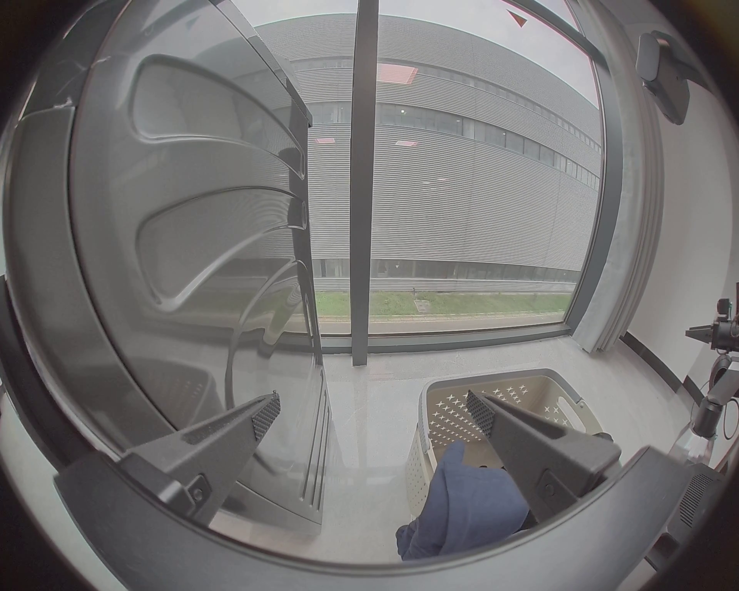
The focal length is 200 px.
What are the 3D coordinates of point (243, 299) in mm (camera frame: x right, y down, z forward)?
(-102, 3, 146)

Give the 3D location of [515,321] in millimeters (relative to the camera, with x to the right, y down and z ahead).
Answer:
(889, 160, 1042)

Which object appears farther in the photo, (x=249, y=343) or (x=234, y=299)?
(x=249, y=343)

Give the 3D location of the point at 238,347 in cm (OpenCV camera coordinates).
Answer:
(-10.2, 4.1, 13.7)

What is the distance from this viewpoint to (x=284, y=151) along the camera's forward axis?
20.5cm

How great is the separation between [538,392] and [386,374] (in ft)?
1.881

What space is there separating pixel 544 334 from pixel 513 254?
0.618 m

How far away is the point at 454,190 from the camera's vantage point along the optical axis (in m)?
0.716

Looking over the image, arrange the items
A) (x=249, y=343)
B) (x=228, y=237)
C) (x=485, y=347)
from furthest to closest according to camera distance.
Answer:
(x=485, y=347) > (x=249, y=343) > (x=228, y=237)

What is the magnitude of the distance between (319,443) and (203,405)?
41.9cm

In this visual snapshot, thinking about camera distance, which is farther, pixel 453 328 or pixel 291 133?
pixel 453 328

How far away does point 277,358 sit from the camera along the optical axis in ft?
0.697

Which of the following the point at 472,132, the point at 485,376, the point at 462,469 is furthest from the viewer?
the point at 472,132

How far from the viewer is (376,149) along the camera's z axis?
2.093 ft

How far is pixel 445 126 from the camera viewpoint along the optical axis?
23.63 inches

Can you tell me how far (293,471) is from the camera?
21.6 centimetres

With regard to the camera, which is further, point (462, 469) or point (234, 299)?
point (462, 469)

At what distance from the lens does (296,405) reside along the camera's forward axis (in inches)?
10.36

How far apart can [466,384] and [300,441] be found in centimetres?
33.8

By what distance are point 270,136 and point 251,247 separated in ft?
0.401

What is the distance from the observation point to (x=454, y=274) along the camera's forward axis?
34.56 inches

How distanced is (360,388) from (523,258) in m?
1.006

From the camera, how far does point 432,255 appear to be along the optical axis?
834 millimetres
